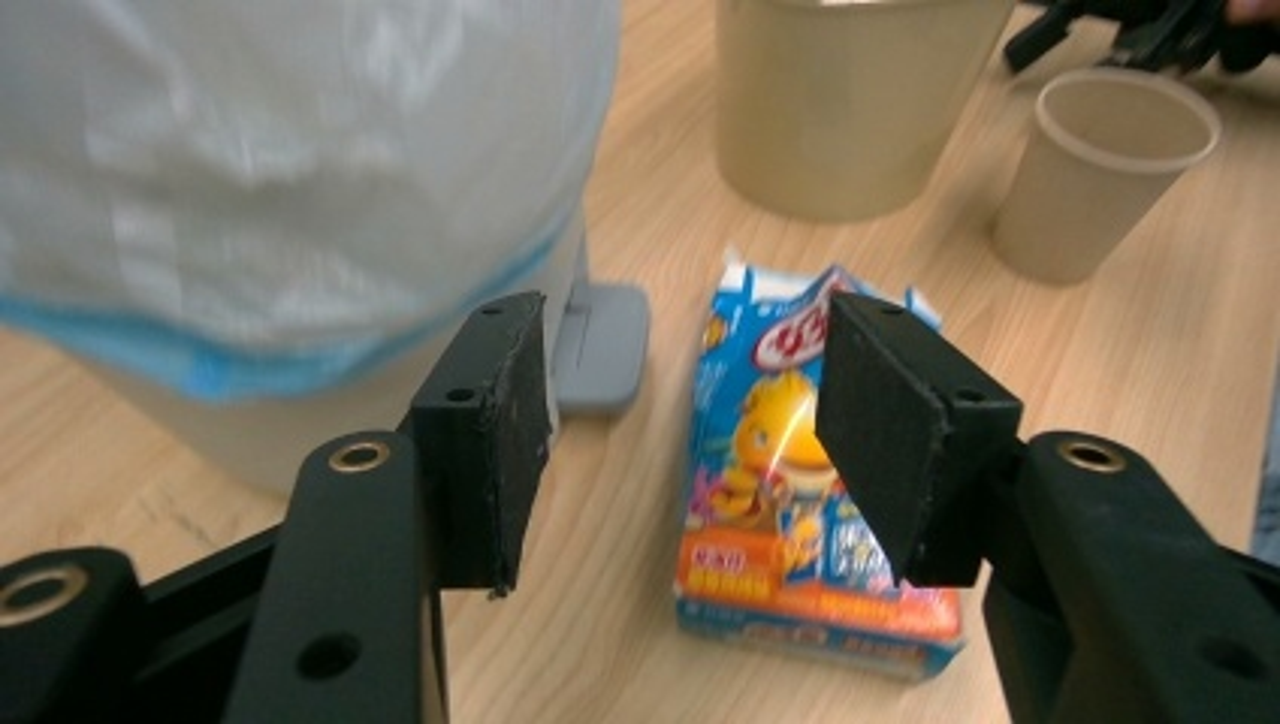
How wide should I open the fingers to get around the paper cup near column 1103, row 167? Round it.
7 cm
